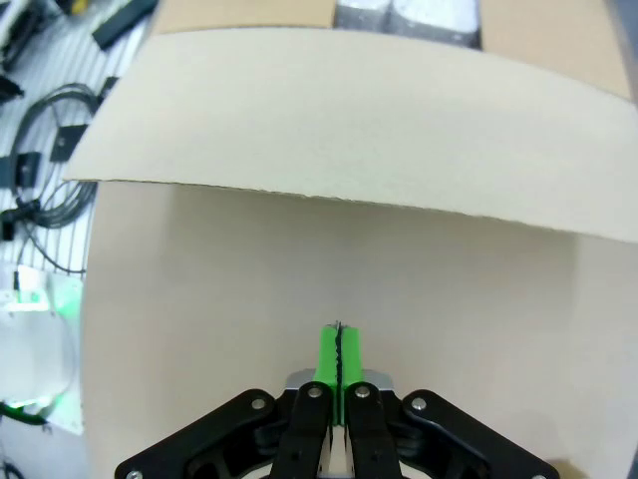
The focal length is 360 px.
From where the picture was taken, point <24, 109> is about 19.0 inches away.
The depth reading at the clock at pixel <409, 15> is 8.9 inches.
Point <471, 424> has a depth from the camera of 3.4 inches.
